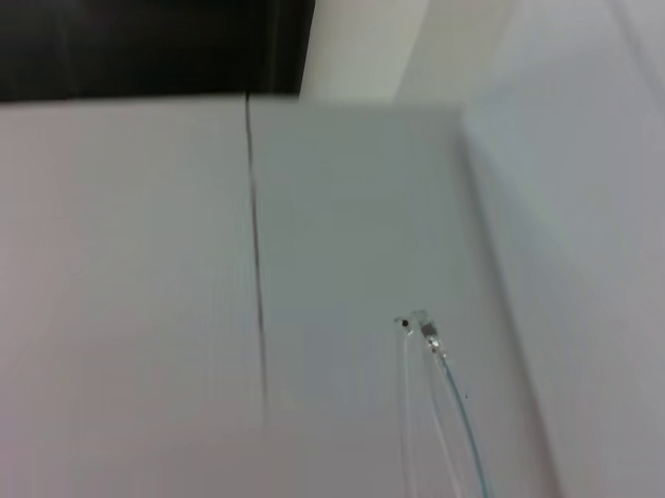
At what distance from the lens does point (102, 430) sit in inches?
31.19

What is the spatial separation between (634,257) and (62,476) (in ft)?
2.26

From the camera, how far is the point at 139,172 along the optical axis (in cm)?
94.2

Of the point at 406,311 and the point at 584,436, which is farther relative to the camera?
the point at 406,311

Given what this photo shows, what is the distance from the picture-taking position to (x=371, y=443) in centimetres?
79.9

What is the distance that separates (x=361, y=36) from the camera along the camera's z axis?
166.6cm

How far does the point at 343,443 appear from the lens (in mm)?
797

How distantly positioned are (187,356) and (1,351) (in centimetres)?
24.1

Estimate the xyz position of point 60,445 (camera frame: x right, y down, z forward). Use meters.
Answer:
(-0.343, 0.241, 0.782)

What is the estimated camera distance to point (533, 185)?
79.1 cm

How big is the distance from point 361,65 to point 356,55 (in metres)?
0.05

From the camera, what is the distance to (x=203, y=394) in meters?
0.81

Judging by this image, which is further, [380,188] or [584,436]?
[380,188]

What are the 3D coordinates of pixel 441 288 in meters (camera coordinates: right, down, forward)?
(0.143, 0.054, 0.886)

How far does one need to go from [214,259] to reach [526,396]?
461 mm

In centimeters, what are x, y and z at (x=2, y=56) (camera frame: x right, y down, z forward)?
(-153.3, -88.5, 288.7)

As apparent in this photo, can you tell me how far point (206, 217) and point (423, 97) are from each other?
52.9 cm

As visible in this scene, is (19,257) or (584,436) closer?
(584,436)

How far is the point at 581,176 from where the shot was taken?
27.17 inches

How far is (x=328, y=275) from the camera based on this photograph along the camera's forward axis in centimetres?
88.5

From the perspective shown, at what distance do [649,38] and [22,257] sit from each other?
2.653 ft
